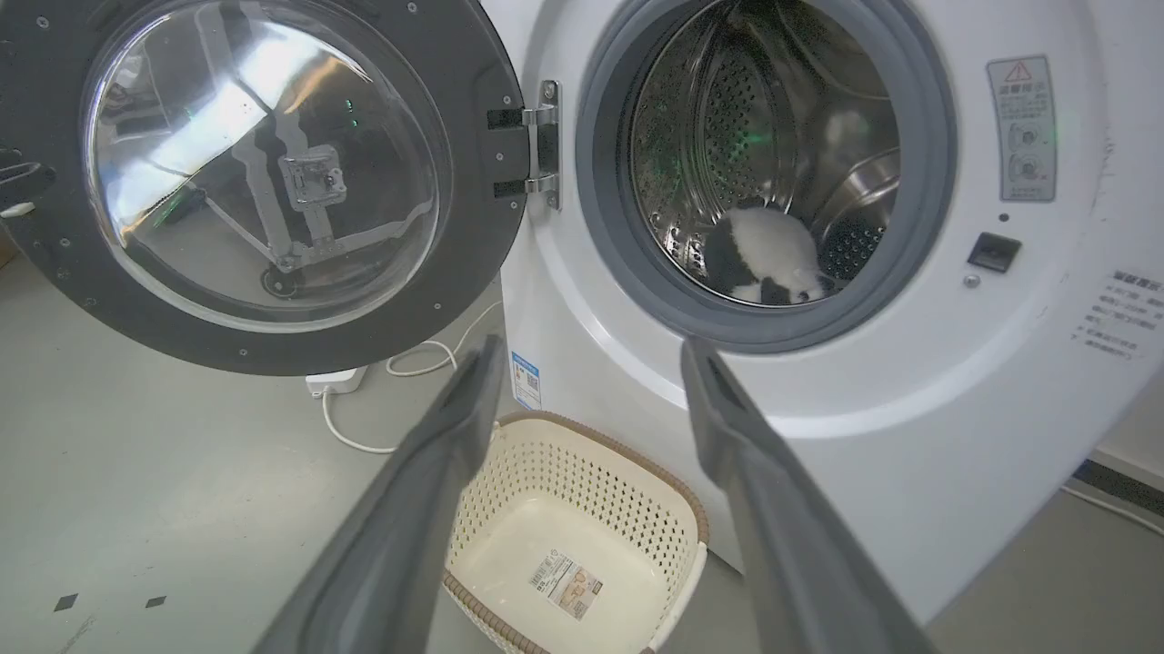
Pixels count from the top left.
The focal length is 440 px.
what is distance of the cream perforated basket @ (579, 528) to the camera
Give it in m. 0.630 m
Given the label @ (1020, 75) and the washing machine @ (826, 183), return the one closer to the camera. the label
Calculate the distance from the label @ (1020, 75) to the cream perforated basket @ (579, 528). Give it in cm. 63.5 cm
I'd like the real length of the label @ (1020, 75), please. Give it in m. 0.081 m
